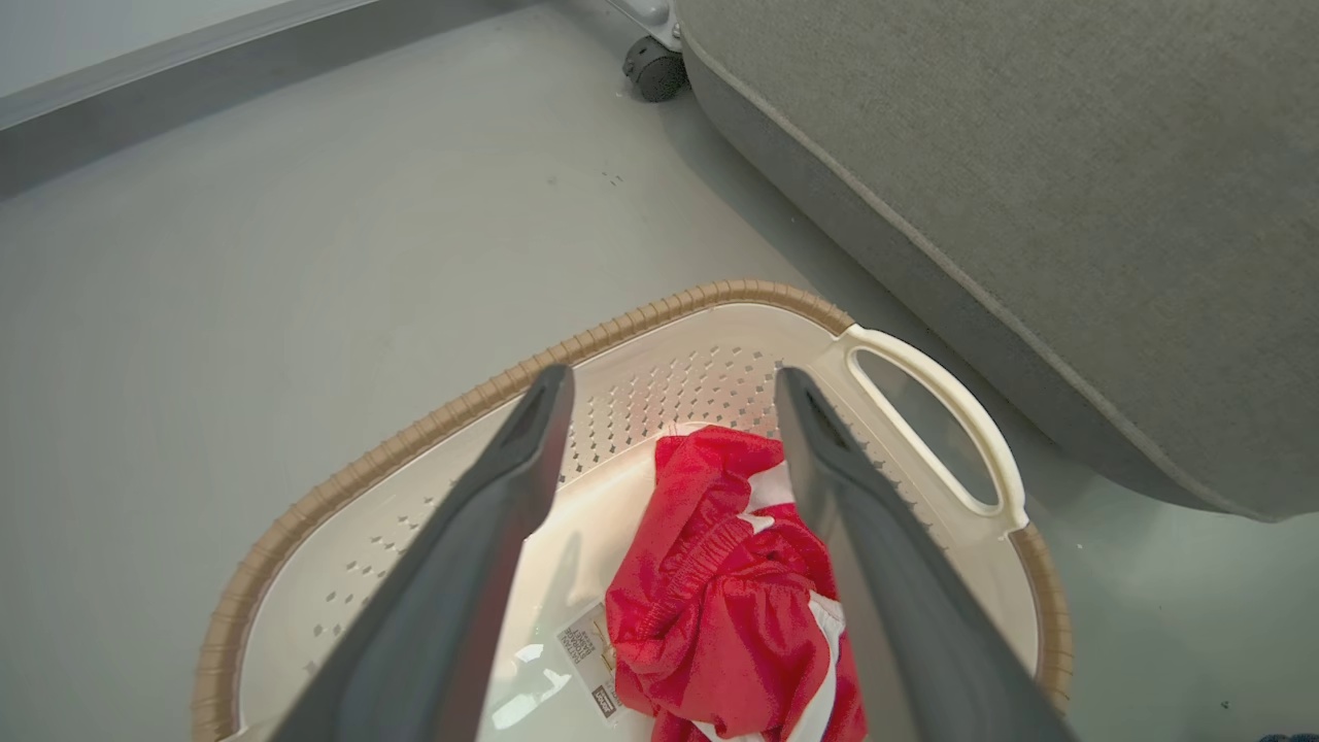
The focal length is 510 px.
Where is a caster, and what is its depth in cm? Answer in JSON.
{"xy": [655, 73], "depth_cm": 50.4}
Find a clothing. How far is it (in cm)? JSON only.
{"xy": [711, 577], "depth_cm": 25.4}
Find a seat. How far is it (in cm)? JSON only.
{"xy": [1029, 187], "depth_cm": 26.8}
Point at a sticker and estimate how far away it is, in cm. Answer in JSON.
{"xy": [590, 659], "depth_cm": 29.2}
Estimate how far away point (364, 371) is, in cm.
36.8
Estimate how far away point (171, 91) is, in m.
0.37
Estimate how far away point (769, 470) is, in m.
0.31
